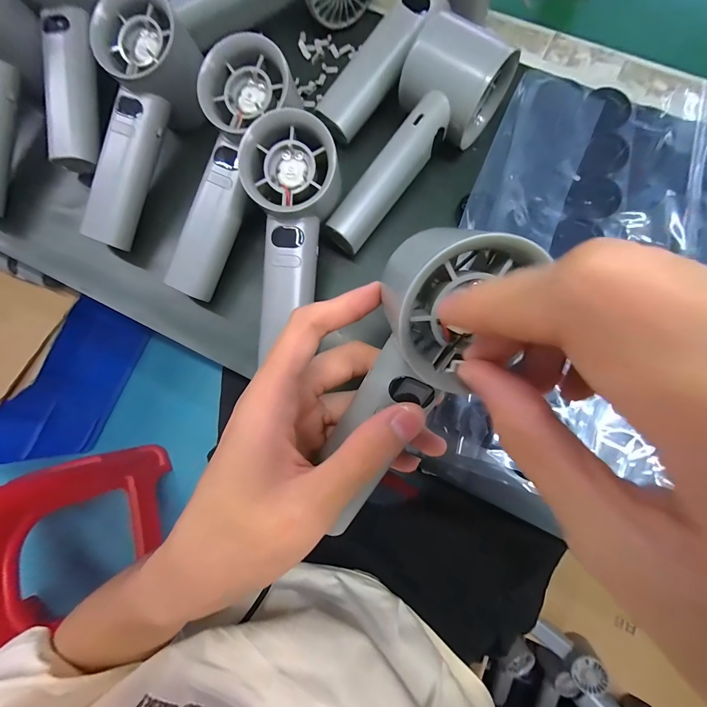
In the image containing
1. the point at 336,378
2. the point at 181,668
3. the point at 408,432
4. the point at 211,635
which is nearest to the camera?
the point at 408,432

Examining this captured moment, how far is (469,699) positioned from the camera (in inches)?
12.78

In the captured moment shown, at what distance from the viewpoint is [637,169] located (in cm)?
21.5

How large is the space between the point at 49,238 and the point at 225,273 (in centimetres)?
16.5

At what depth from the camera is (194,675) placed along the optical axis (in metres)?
0.218

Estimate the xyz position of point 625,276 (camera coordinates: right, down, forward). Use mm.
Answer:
(71, -20, 85)

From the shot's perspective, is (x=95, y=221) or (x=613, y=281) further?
(x=95, y=221)

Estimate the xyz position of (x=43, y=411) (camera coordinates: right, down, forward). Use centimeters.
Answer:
(-72.6, 13.7, 75.8)

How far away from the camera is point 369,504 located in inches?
18.87

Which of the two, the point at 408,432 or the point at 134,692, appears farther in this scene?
the point at 134,692

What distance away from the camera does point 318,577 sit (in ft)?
1.078

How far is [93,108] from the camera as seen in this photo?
0.250 metres

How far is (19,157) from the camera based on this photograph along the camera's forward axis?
0.258 metres

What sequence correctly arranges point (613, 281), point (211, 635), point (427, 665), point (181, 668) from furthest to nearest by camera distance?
1. point (427, 665)
2. point (211, 635)
3. point (181, 668)
4. point (613, 281)

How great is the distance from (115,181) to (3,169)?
0.373 ft

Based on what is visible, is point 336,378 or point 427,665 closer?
point 336,378

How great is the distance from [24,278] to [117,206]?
636 mm

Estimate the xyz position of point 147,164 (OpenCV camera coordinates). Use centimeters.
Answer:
(-14.9, -13.6, 23.4)

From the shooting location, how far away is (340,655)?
250 mm

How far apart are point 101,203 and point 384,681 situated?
1.299 ft

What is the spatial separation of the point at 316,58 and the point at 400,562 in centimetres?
56.6

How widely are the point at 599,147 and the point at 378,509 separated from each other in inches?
18.32

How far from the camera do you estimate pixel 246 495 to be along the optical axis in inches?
4.65
